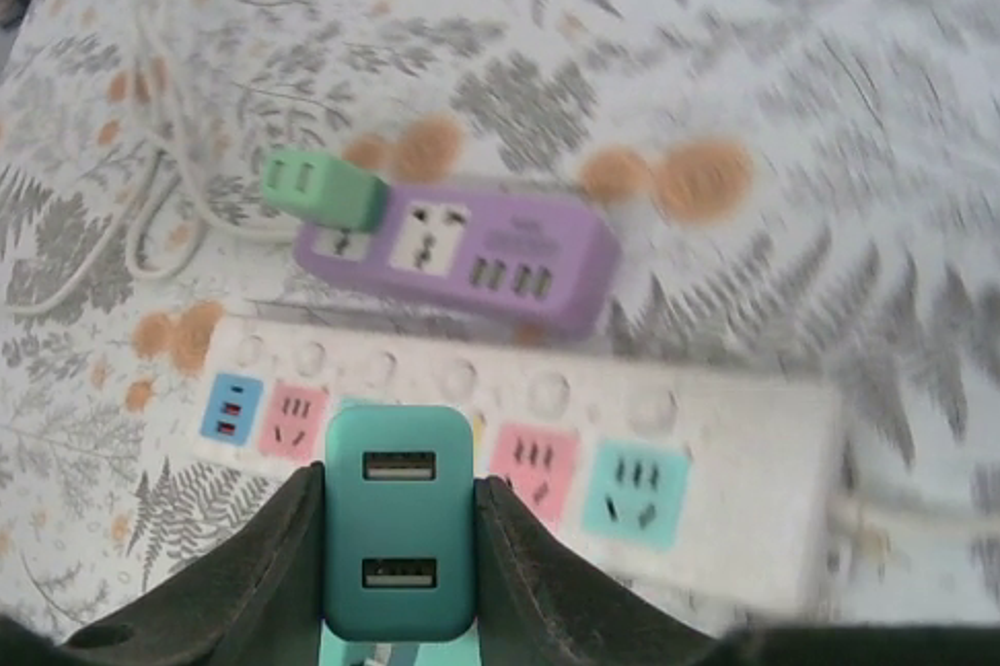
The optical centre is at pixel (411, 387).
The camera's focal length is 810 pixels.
pos of the white power strip relative to cam, x right, y down, z forward, in inches Answer: (3.8, 1.2, 11.1)
Using the camera axes x right, y down, z forward, what are the x, y, z coordinates of the teal plug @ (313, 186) in inches? Answer: (-1.7, -3.5, 13.9)
Taking the camera as the origin, where is the green charger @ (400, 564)? Express it as x, y, z in inches along x right, y down, z forward. Answer: (-0.1, 1.2, 5.3)
